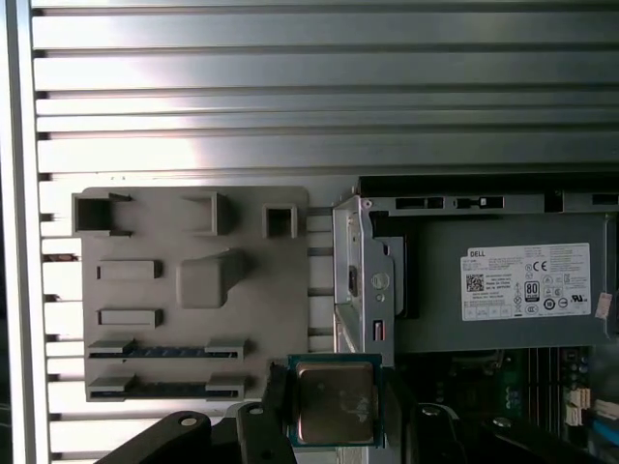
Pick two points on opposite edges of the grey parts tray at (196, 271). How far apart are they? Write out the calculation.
True size ≈ 21.6 cm
Edges: (83, 294), (306, 292)
Size in pixels = √((306 − 83)² + (294 − 292)²) = 223 px
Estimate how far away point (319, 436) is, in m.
0.149
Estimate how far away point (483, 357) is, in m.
0.359
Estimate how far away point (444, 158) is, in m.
0.379
